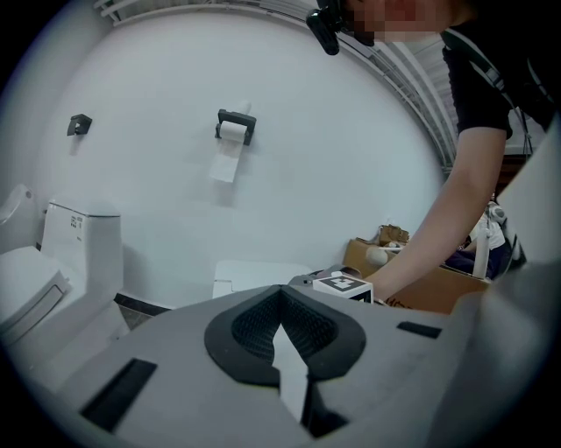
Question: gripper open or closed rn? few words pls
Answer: Looks mostly closed, tips together

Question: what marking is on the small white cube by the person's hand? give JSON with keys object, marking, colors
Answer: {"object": "small white cube", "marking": "square fiducial-style tag", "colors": ["black", "white"]}

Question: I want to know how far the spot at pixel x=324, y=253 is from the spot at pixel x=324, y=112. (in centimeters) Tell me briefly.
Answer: Roughly 85 cm.

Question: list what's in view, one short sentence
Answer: A toilet, a paper roll on a wall holder, a small dark wall fixture, a cardboard box, a person's arm, a cube with a black-and-white marker, and the gripper.

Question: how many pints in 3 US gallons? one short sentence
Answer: There are 24 US pints in 3 US gallons.

